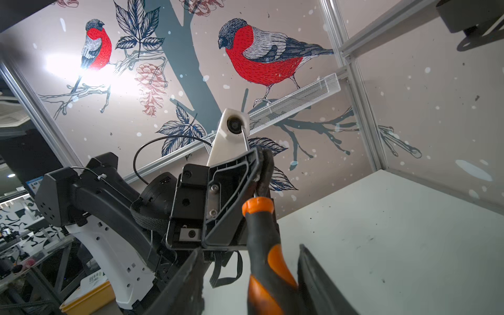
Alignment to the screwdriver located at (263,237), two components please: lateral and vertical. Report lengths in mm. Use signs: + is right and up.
(+7, +11)

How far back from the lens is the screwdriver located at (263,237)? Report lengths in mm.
92

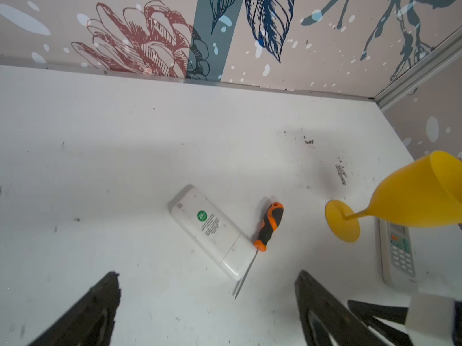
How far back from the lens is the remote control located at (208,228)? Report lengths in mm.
277

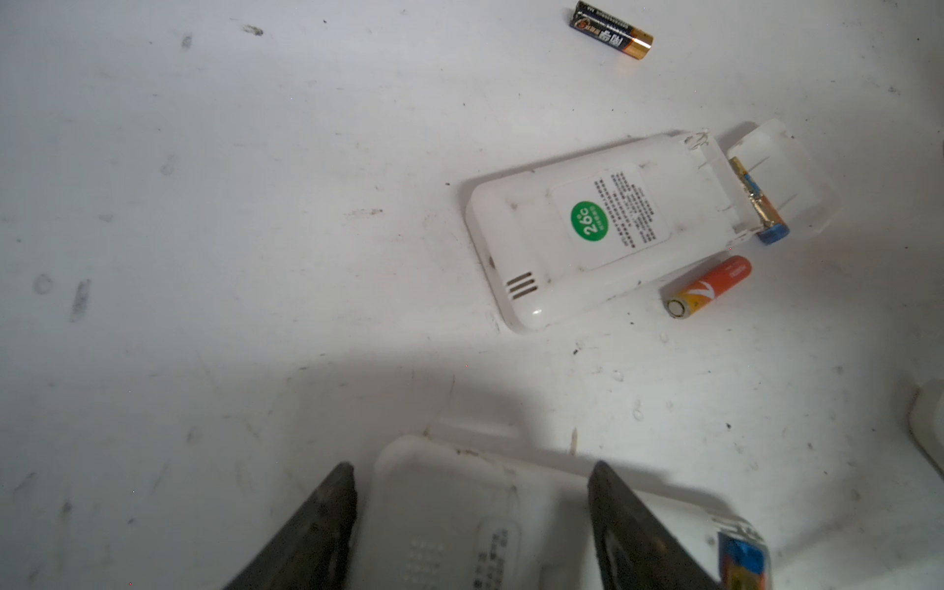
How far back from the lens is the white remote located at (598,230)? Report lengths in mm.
121

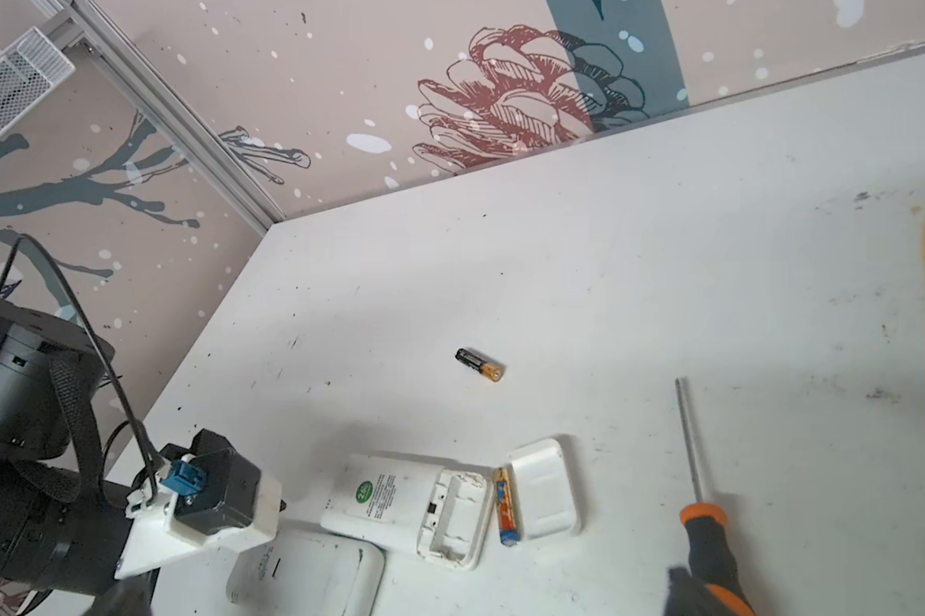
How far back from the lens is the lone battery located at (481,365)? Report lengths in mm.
392

